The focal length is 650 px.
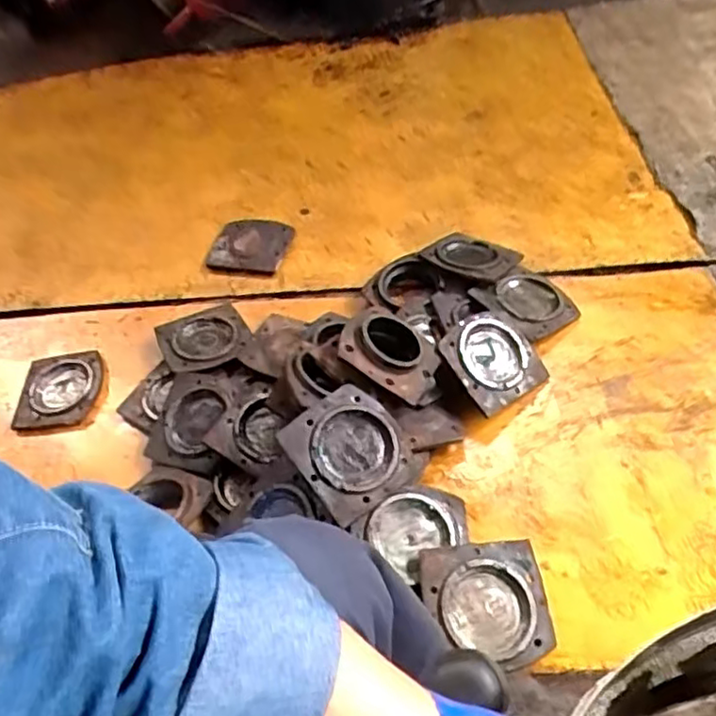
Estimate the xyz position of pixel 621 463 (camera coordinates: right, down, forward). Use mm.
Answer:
(399, 159, 981)

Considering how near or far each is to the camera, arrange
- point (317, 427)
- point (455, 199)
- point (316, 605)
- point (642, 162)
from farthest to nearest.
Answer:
point (455, 199), point (642, 162), point (317, 427), point (316, 605)

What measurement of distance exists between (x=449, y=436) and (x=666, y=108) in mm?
1232

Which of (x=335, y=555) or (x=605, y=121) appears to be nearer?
(x=335, y=555)

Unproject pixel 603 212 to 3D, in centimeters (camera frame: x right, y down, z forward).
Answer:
(57.1, -33.9, 150.4)

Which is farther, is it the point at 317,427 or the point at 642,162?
the point at 642,162

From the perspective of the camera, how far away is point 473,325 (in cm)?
113.1

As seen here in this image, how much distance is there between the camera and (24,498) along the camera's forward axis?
0.26 m

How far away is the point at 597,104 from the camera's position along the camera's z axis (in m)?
1.96

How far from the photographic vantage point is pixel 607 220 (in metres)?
1.48

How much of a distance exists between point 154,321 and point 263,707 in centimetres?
136.2

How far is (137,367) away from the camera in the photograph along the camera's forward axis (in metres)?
1.41

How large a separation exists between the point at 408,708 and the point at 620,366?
93.3 cm

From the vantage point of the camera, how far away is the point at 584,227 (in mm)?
1452

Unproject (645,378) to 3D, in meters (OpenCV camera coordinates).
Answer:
(0.489, 0.034, 1.098)

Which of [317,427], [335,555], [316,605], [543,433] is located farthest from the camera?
[543,433]

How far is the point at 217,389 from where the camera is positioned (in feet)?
3.88

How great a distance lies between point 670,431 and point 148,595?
932 mm

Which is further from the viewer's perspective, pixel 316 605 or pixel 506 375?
pixel 506 375

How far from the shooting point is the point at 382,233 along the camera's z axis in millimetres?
1593

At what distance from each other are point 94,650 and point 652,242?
134.6cm

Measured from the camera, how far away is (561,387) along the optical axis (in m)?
1.11

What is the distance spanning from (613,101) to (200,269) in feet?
4.23
